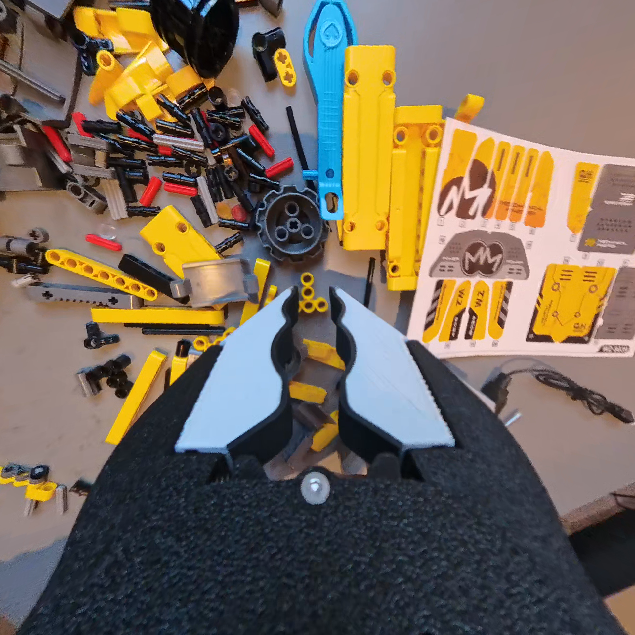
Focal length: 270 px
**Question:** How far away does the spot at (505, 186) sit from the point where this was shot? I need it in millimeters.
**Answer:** approximately 151 millimeters

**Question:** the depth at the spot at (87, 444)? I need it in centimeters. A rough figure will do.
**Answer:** approximately 18 centimeters

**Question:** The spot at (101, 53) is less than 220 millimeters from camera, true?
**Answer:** yes

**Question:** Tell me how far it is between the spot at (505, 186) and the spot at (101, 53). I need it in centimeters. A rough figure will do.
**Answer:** approximately 21 centimeters

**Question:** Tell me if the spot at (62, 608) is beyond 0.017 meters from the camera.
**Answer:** yes

